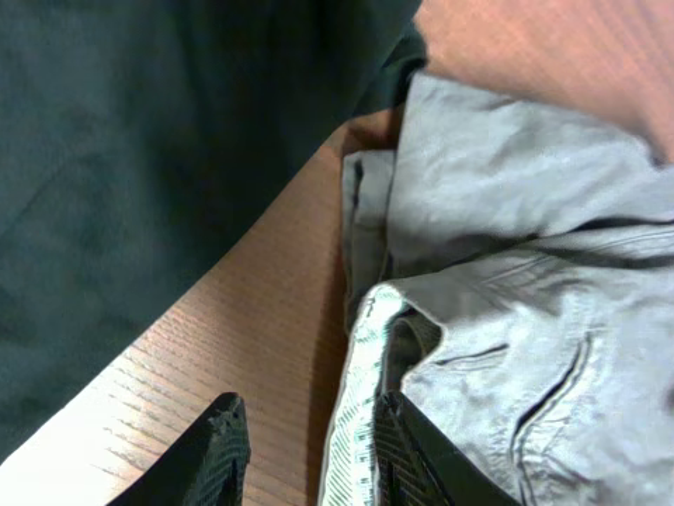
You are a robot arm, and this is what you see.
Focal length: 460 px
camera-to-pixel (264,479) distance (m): 0.236
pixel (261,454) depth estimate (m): 0.235
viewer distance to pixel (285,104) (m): 0.212
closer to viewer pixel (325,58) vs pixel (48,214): pixel (48,214)
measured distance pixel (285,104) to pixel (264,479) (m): 0.190
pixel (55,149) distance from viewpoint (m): 0.174
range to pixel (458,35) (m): 0.270
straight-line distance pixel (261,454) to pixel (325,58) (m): 0.199
